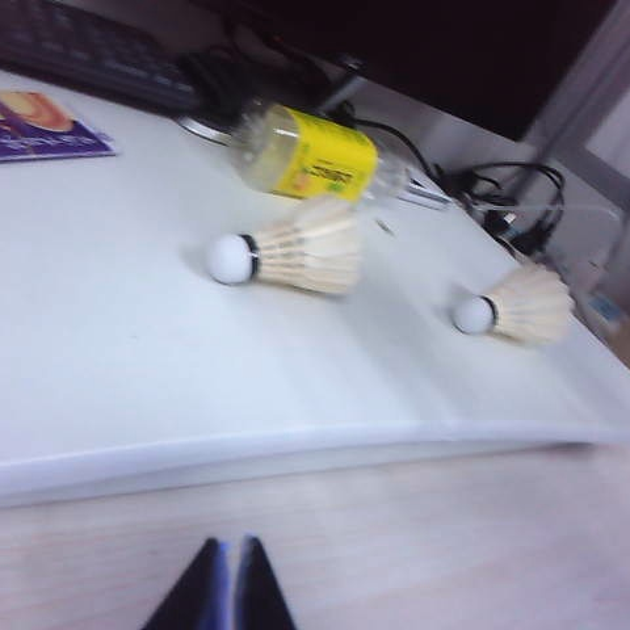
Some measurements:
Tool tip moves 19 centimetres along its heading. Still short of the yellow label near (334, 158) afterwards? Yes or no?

Yes

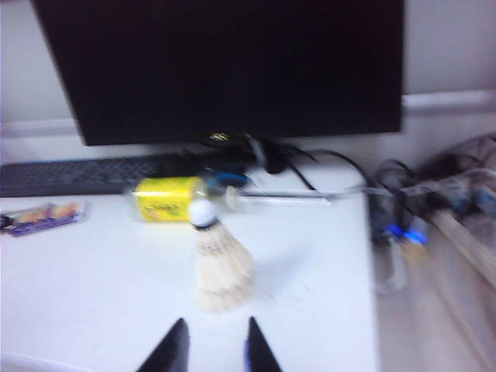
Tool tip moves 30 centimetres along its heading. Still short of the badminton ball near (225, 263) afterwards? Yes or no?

No

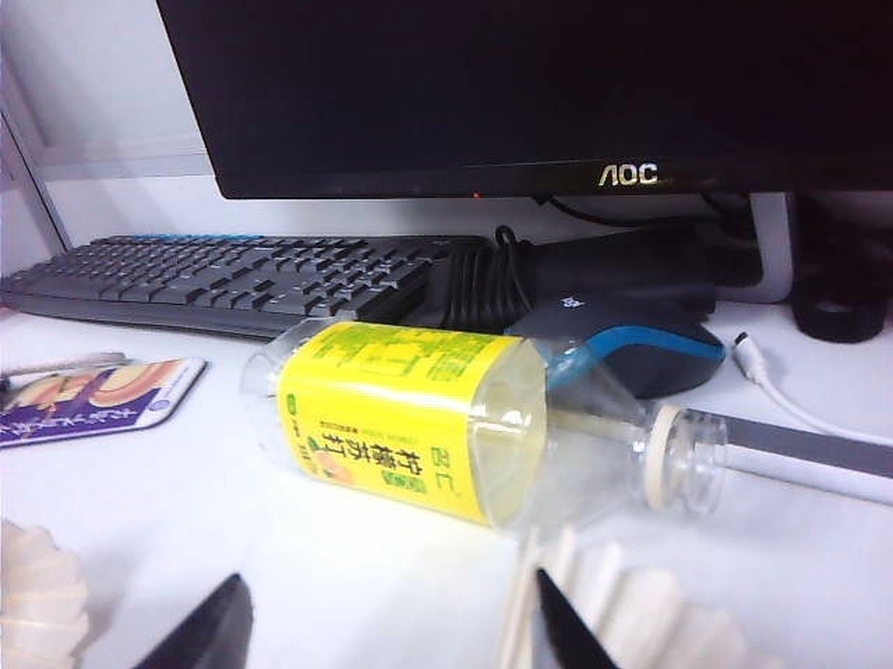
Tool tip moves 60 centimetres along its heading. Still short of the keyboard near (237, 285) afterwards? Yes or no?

No

